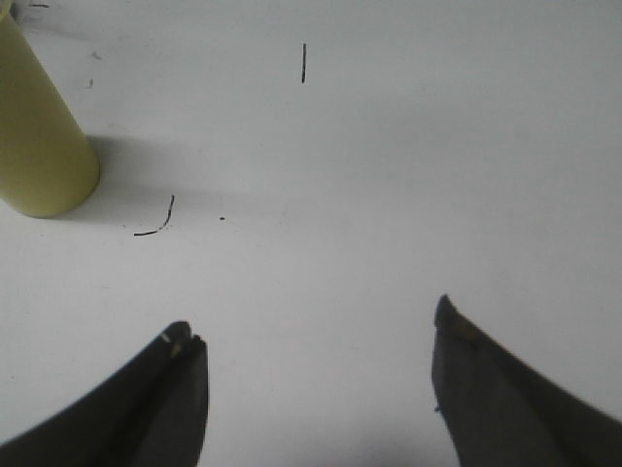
Q: camera to the spot at <397, 432> longer than camera to the spot at <385, 240>?
A) Yes
B) No
A: B
Q: Where along the depth axis is the spot at <274, 353>, counting from the camera?
A) 708 millimeters
B) 289 millimeters
C) 453 millimeters
A: B
Q: Depth of the spot at <314, 186> from the viewer?
A) 181 millimeters
B) 337 millimeters
A: B
